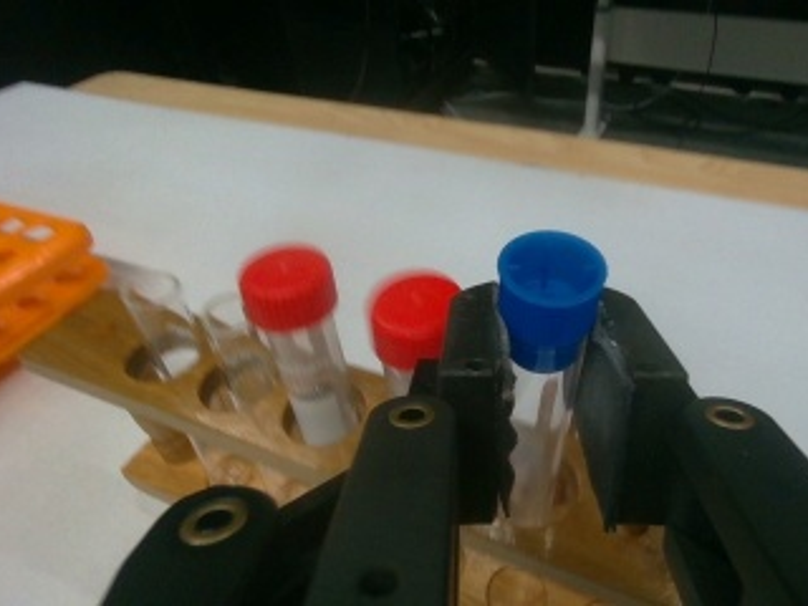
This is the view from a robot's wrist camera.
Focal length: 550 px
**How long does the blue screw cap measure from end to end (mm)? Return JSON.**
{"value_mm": 22}

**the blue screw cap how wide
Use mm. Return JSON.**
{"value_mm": 15}

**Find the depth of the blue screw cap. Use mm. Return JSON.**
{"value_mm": 80}

